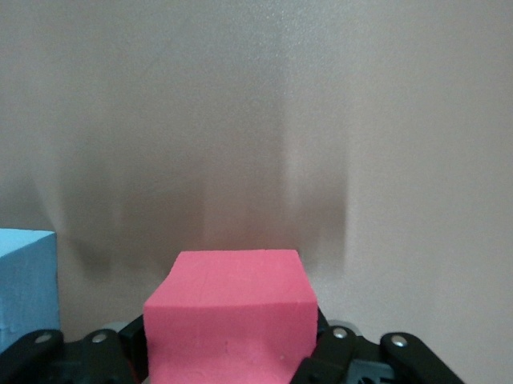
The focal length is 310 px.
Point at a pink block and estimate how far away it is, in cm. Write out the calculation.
Position in the image: (230, 318)
Edges: (143, 316), (317, 316)
Apparent size = 317 - 143 = 174 px
Actual size: about 6.1 cm
Depth = focal length * actual size / apparent size = 310 * 6.1 / 174 = 10.9 cm
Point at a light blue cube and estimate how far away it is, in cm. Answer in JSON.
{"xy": [29, 300], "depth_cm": 14.2}
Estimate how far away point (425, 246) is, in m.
0.166
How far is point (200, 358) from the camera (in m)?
0.109
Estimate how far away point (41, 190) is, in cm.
15.5
